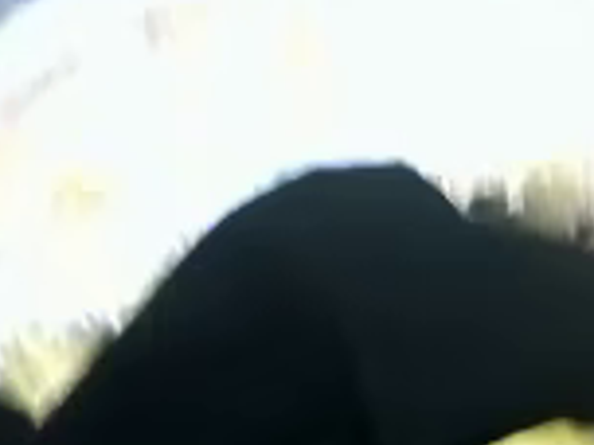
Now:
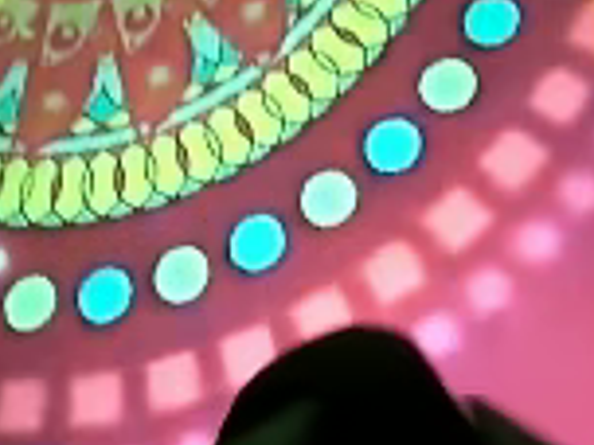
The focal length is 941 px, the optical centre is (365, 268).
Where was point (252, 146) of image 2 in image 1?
out of view
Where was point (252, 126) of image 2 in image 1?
out of view
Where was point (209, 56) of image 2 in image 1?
out of view
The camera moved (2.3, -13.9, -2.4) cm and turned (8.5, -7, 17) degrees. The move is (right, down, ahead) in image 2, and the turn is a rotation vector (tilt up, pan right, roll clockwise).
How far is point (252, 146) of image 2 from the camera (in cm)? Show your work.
Same point in image 1: out of view, so can't triangulate
Estimated depth ≈ 37.1 cm
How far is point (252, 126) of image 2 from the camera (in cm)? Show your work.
Same point in image 1: out of view, so can't triangulate
Estimated depth ≈ 37.3 cm
